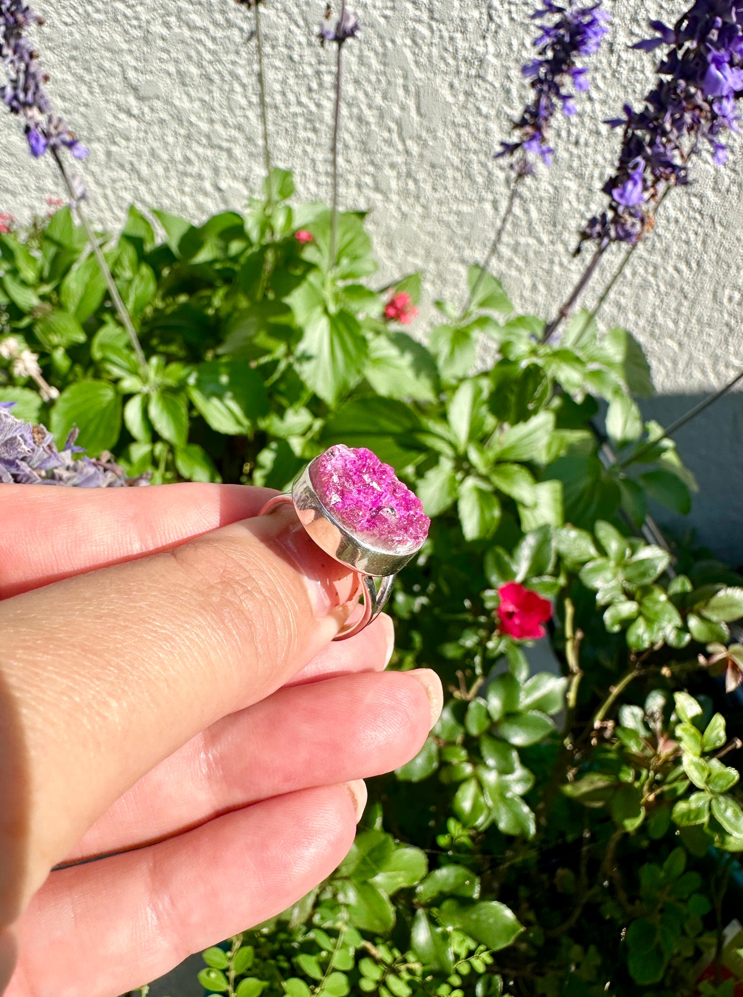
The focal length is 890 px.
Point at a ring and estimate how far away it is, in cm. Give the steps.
Pixel: (359, 521)
Opposite edges: (327, 450), (388, 595)
Apparent span = √((388 − 327)² + (595 − 450)²) = 157 px
Actual span ≈ 2.1 cm
Depth = focal length × actual span / apparent span = 890 × 2.1 / 157 = 11.9 cm
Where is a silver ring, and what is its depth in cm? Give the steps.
Pixel: (347, 547)
Opposite edges: (295, 482), (388, 597)
Apparent span = √((388 − 295)² + (597 − 482)²) = 148 px
Actual span ≈ 2.0 cm
Depth = focal length × actual span / apparent span = 890 × 2.0 / 148 = 12.0 cm
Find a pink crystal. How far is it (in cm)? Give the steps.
Pixel: (369, 498)
Opposite edges: (320, 456), (421, 544)
Apparent span = √((421 − 320)² + (544 − 456)²) = 134 px
Actual span ≈ 1.8 cm
Depth = focal length × actual span / apparent span = 890 × 1.8 / 134 = 12.0 cm
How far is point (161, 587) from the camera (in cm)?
11.3
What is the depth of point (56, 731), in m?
0.10
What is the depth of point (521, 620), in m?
0.17
